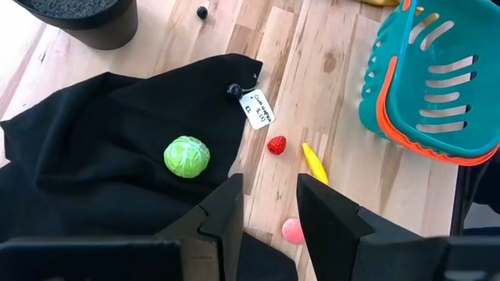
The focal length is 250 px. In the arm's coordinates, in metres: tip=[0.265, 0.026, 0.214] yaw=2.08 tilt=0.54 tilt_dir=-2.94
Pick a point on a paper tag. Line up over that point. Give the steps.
Paper tag: pixel (258, 109)
Spot straight below the gripper: (229, 185)
Error right in the image ≈ 0.039 m
Error up in the image ≈ 0.103 m
Image right, in the arm's axes = (cos(yaw), sin(yaw)) = (cos(2.08), sin(2.08)) = (-0.487, 0.873)
Image up, in the arm's axes = (-sin(yaw), cos(yaw)) = (-0.873, -0.487)
Move = error right × image right + error up × image up = 0.039 × (-0.487, 0.873) + 0.103 × (-0.873, -0.487) = (-0.109, -0.016) m
Target = tip + move = (0.265, 0.026) + (-0.109, -0.016) = (0.156, 0.010) m
Length of the move = √((-0.109)² + (-0.016)²) = 0.110 m
Lined up to begin with (within 0.02 m)? 0.110 ≥ 0.02, so no
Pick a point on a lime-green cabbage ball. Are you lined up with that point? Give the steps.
Lime-green cabbage ball: pixel (186, 154)
Spot straight below the gripper: (229, 185)
Error right in the image ≈ -0.052 m
Error up in the image ≈ 0.034 m
Image right, in the arm's axes = (cos(yaw), sin(yaw)) = (cos(2.08), sin(2.08)) = (-0.487, 0.873)
Image up, in the arm's axes = (-sin(yaw), cos(yaw)) = (-0.873, -0.487)
Move = error right × image right + error up × image up = -0.052 × (-0.487, 0.873) + 0.034 × (-0.873, -0.487) = (-0.004, -0.062) m
Target = tip + move = (0.265, 0.026) + (-0.004, -0.062) = (0.261, -0.036) m
Length of the move = √((-0.004)² + (-0.062)²) = 0.062 m
Lined up (within 0.02 m)? 0.062 ≥ 0.02, so no
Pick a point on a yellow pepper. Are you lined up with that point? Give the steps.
Yellow pepper: pixel (313, 160)
Spot straight below the gripper: (229, 185)
Error right in the image ≈ 0.115 m
Error up in the image ≈ 0.033 m
Image right, in the arm's axes = (cos(yaw), sin(yaw)) = (cos(2.08), sin(2.08)) = (-0.487, 0.873)
Image up, in the arm's axes = (-sin(yaw), cos(yaw)) = (-0.873, -0.487)
Move = error right × image right + error up × image up = 0.115 × (-0.487, 0.873) + 0.033 × (-0.873, -0.487) = (-0.085, 0.084) m
Target = tip + move = (0.265, 0.026) + (-0.085, 0.084) = (0.180, 0.110) m
Length of the move = √((-0.085)² + 0.084²) = 0.120 m
Lined up (within 0.02 m)? 0.120 ≥ 0.02, so no
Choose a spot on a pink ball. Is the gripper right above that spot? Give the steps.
Pink ball: pixel (292, 232)
Spot straight below the gripper: (229, 185)
Error right in the image ≈ 0.080 m
Error up in the image ≈ -0.061 m
Image right, in the arm's axes = (cos(yaw), sin(yaw)) = (cos(2.08), sin(2.08)) = (-0.487, 0.873)
Image up, in the arm's axes = (-sin(yaw), cos(yaw)) = (-0.873, -0.487)
Move = error right × image right + error up × image up = 0.080 × (-0.487, 0.873) + (-0.061) × (-0.873, -0.487) = (0.014, 0.100) m
Target = tip + move = (0.265, 0.026) + (0.014, 0.100) = (0.279, 0.126) m
Length of the move = √(0.014² + 0.100²) = 0.101 m
Lined up (within 0.02 m)? 0.101 ≥ 0.02, so no
